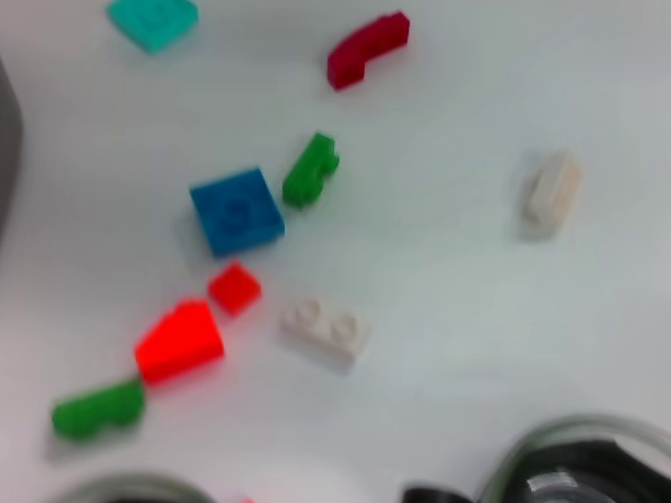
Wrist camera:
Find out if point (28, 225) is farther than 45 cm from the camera no
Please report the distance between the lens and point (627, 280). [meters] 0.332 m
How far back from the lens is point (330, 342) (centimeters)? 30.8 cm
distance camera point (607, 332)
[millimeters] 321 mm
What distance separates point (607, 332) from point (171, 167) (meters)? 0.196 m
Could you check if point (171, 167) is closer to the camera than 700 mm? yes
